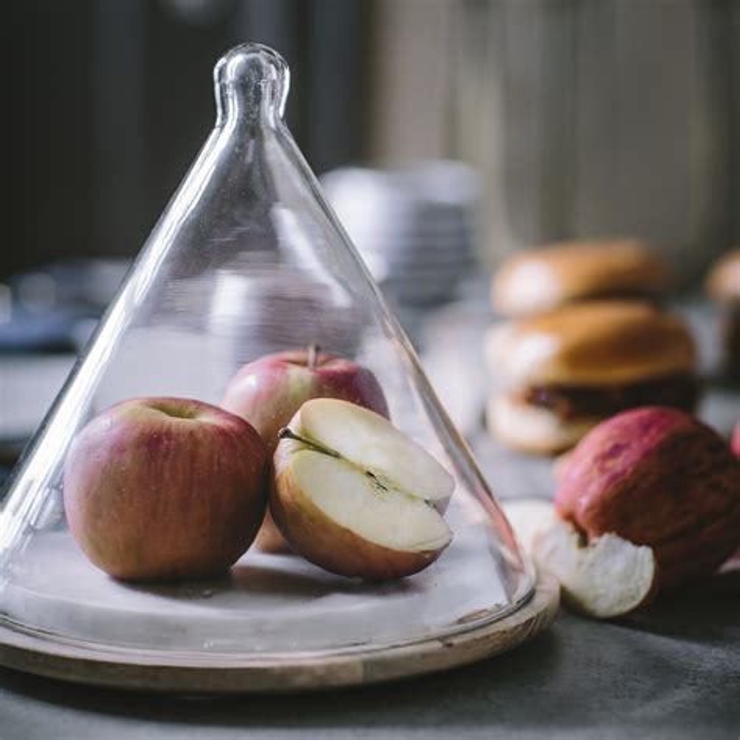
(1) Estimate how far from the lens the stack of white plate at (409, 225) is.
Solution: about 205.5 centimeters
(2) Estimate the stack of white plate at (409, 225)'s real width, not how big it looks in the image.
Solution: about 15.5 centimeters
(3) How wide does the hand have to open to take the whole red apple at (288, 394)?
Solution: about 7.6 centimeters
(4) Give your best guess for how wide the bruised red apple at (166, 489) is.
Solution: about 7.2 centimeters
(5) What gripper opening do I need for the glass dome knob at (250, 85)?
Solution: about 2.9 centimeters
(6) what is distance of the whole red apple at (288, 394) to the camera
Solution: about 80.3 centimeters
(7) Tell me how wide the halved apple at (358, 494) is.
Solution: about 7.1 centimeters
